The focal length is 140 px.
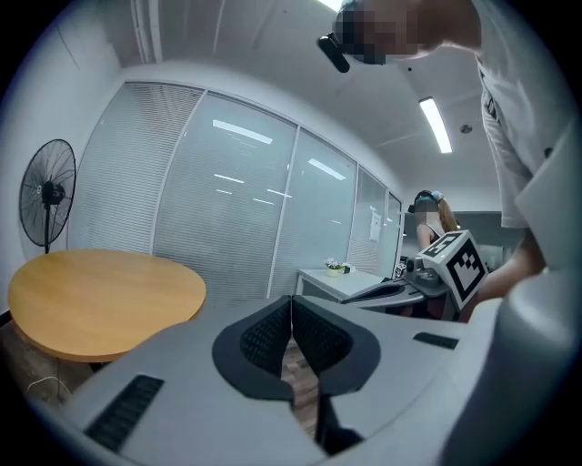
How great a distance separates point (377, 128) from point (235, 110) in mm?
2656

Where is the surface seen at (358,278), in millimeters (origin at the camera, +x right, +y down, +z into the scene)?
(713, 500, 1325)

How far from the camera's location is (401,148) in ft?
7.636

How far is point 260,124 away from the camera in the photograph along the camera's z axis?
118.8cm

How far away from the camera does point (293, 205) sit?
55.19 inches

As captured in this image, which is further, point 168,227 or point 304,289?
point 304,289

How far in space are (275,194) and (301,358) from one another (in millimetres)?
1563

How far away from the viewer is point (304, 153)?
1.440 meters

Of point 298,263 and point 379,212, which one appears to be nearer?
point 298,263

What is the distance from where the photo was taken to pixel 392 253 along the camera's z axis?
2.592 m

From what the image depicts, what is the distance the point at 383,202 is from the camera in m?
2.295

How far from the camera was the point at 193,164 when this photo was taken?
37.32 inches

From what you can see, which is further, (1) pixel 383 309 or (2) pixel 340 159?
(2) pixel 340 159

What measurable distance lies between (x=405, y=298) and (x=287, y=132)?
5.580ft

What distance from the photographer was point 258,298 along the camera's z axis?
4.180ft

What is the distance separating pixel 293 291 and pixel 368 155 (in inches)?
99.57

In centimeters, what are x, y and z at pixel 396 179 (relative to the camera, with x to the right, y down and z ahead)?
(242.0, -120.1, 261.6)

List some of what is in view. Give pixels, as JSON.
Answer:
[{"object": "standing fan", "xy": [47, 196]}]
